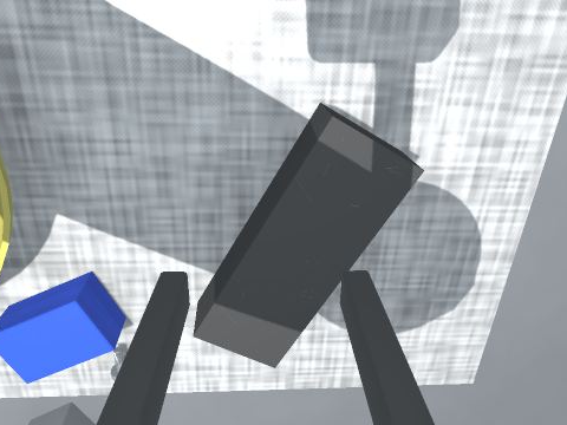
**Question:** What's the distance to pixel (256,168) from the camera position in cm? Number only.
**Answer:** 24.0

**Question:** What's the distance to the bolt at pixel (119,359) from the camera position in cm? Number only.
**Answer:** 27.8

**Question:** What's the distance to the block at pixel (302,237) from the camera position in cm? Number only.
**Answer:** 22.4

